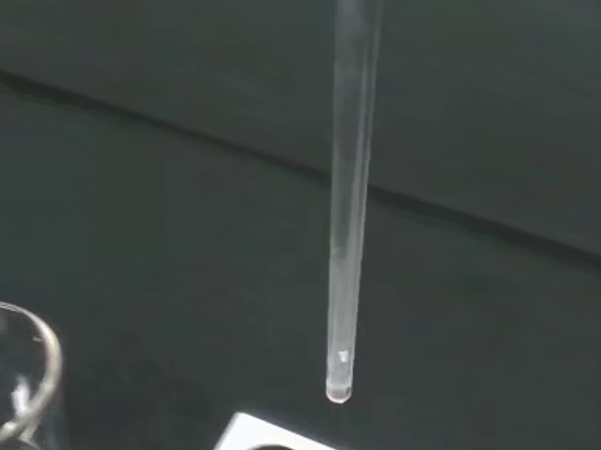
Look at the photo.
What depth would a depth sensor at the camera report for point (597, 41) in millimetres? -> 730 millimeters.
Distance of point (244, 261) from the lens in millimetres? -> 538 millimeters.
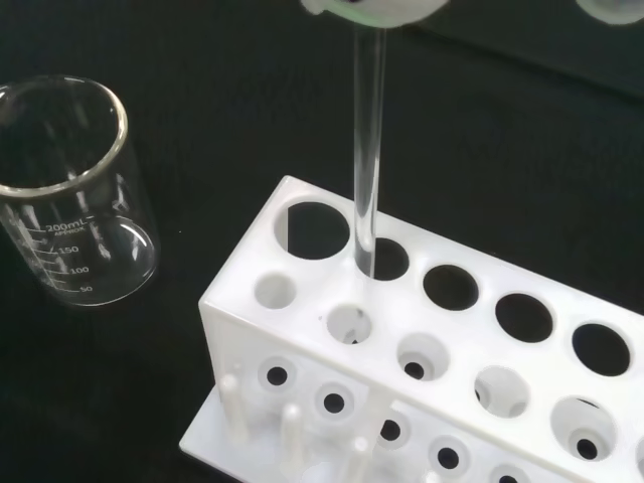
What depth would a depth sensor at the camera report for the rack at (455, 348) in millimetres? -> 220 millimeters.
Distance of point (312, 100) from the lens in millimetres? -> 425 millimeters.
